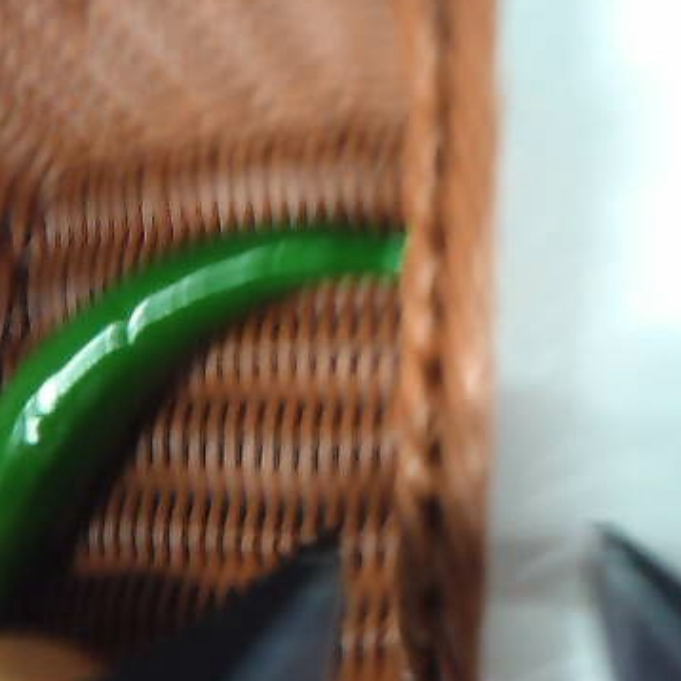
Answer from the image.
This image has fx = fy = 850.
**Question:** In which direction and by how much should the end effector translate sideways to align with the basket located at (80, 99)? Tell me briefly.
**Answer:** Probably 0.098 m left.

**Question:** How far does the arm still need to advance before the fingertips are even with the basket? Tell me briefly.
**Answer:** Around 0.114 m to go.

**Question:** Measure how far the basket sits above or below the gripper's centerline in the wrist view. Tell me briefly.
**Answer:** Looks like 0.060 m up.

